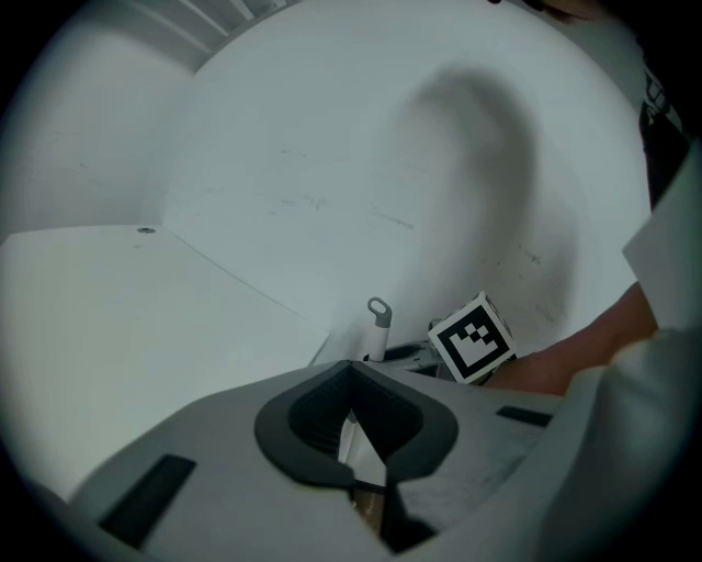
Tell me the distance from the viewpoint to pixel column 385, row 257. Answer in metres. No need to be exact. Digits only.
0.29

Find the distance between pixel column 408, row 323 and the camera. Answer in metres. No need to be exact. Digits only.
0.30

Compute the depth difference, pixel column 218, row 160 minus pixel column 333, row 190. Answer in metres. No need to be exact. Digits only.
0.05

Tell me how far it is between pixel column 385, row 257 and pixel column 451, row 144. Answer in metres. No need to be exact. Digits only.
0.25

